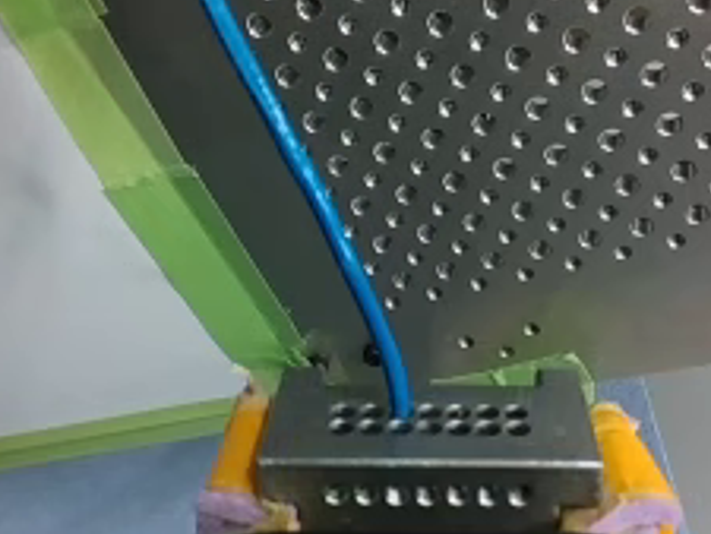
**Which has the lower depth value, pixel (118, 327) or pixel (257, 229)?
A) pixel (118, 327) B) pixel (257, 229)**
B)

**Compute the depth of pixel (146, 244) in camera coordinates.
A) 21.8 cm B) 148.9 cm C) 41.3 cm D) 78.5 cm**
C)

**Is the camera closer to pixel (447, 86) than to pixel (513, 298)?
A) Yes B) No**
A)

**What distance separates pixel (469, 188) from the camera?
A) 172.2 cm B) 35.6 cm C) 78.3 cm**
B)

